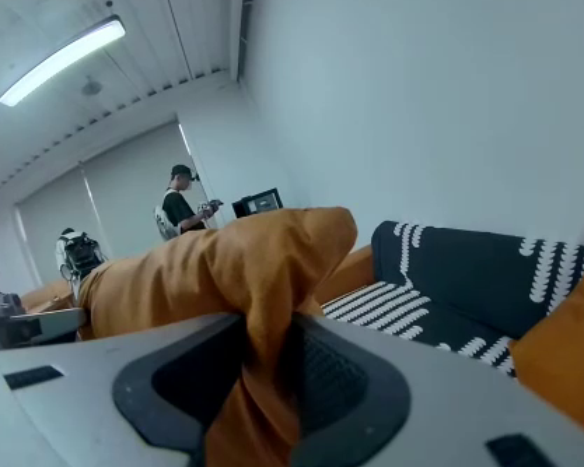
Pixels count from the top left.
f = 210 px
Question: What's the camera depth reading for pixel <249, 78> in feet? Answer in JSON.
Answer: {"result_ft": 7.4}

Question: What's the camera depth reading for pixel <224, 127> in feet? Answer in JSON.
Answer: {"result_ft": 8.5}

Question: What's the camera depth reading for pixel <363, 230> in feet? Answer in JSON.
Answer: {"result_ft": 5.0}

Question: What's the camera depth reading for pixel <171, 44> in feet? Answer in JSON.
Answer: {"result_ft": 4.8}

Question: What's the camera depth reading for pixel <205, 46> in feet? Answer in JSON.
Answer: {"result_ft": 5.7}

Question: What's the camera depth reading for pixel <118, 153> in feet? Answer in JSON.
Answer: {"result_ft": 7.8}

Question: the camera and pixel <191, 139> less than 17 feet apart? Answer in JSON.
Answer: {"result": true}

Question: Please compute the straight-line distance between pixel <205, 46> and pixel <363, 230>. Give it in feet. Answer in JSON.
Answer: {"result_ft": 8.4}

